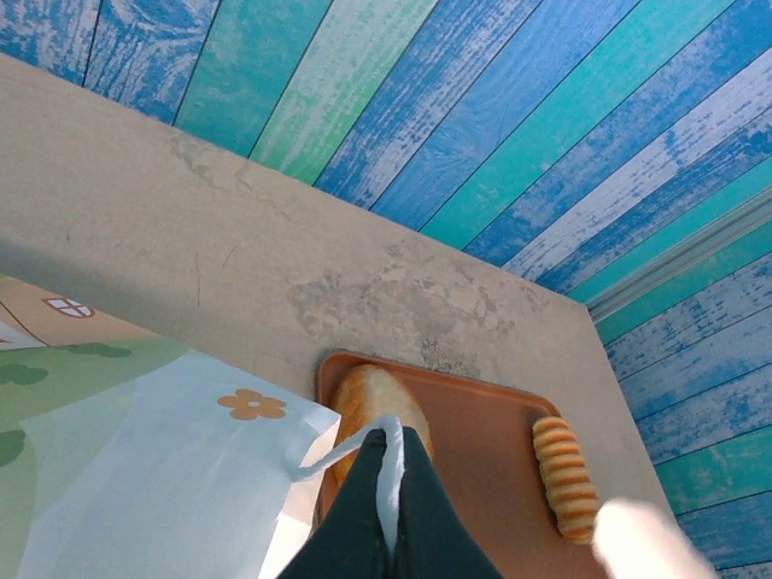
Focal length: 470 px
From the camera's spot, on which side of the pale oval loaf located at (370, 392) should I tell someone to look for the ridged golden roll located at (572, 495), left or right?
right
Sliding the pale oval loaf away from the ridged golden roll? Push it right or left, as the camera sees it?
left
